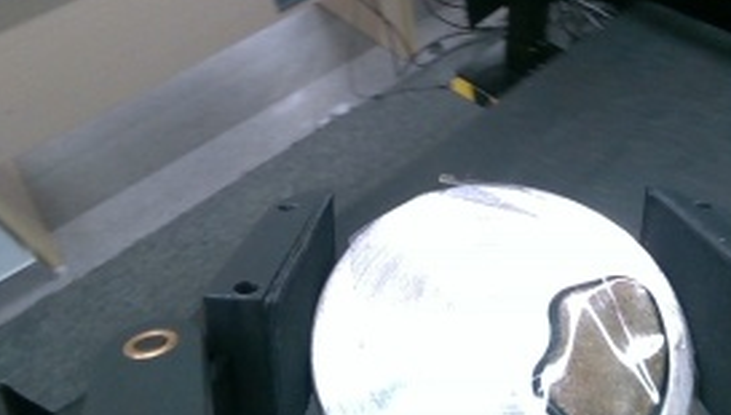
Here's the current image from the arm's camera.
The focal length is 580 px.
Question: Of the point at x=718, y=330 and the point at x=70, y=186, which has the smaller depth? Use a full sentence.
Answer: Of the point at x=718, y=330 and the point at x=70, y=186, the lower depth value goes to the point at x=718, y=330.

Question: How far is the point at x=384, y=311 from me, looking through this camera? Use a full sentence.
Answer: The point at x=384, y=311 is at a depth of 3 inches.

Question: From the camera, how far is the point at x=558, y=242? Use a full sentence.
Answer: Relative to the camera, the point at x=558, y=242 sits at a depth of 3 inches.

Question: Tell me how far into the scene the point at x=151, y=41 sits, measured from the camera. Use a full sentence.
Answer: Measured from the camera, the point at x=151, y=41 is 60 inches away.

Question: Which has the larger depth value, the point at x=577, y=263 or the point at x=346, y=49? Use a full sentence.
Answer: Of the point at x=577, y=263 and the point at x=346, y=49, the camera is farther from the point at x=346, y=49.

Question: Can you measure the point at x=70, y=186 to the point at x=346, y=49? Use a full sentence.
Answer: Measured point to point, the point at x=70, y=186 and the point at x=346, y=49 are 40 inches apart.

